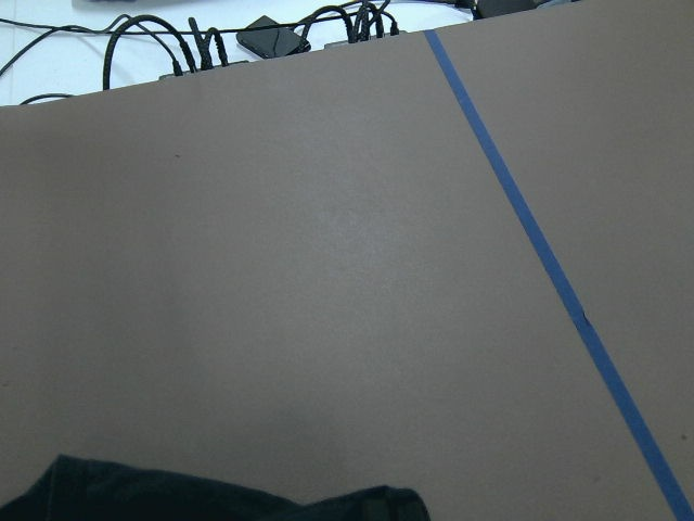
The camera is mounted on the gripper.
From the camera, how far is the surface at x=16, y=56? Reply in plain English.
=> The z-distance from the camera to the surface at x=16, y=56 is 55.0 cm.
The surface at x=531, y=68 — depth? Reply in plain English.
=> The distance between the camera and the surface at x=531, y=68 comes out to 39.9 cm.
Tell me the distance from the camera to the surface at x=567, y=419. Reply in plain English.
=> The surface at x=567, y=419 has a depth from the camera of 27.0 cm.
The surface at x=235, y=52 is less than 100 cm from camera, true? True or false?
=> true
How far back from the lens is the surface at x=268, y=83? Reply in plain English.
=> The surface at x=268, y=83 sits 38.8 cm from the camera.
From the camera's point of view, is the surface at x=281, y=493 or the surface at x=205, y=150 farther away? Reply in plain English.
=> Of the surface at x=205, y=150 and the surface at x=281, y=493, the more distant from the viewpoint is the surface at x=205, y=150.
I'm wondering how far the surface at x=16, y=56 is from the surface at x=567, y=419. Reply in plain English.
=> Going straight from the surface at x=567, y=419 to the surface at x=16, y=56 covers 63.9 cm.
